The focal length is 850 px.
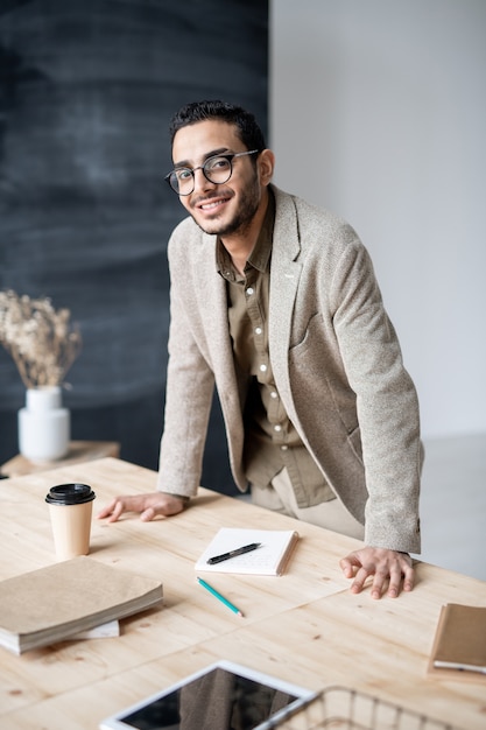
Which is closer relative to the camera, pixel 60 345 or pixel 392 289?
pixel 60 345

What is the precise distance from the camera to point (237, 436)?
2100 mm

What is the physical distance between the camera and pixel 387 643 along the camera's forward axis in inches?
46.9

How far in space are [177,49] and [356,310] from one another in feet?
9.25

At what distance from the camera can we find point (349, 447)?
6.70ft

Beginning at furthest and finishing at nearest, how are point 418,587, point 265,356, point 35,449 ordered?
point 35,449
point 265,356
point 418,587

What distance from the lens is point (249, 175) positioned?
1.83 meters

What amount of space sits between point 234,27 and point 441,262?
2.37m

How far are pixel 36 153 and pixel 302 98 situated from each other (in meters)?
1.95

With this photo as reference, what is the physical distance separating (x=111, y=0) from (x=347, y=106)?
6.20ft

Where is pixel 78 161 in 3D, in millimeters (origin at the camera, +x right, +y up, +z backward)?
(-764, 946, -3957)

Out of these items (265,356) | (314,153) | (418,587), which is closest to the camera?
(418,587)

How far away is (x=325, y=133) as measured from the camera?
527 cm

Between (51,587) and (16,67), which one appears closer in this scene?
(51,587)

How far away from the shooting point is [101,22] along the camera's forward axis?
3953 millimetres

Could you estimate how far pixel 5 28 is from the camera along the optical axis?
12.4ft

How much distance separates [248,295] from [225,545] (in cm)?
64

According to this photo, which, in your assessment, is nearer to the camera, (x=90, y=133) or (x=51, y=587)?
(x=51, y=587)

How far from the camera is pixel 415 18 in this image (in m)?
5.57

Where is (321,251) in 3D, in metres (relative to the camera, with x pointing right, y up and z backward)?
(0.17, 0.24, -1.82)

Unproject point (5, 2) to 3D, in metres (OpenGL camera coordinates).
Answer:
(-1.05, 1.59, -3.74)

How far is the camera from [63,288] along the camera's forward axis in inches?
157

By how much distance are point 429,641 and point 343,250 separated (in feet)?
2.88
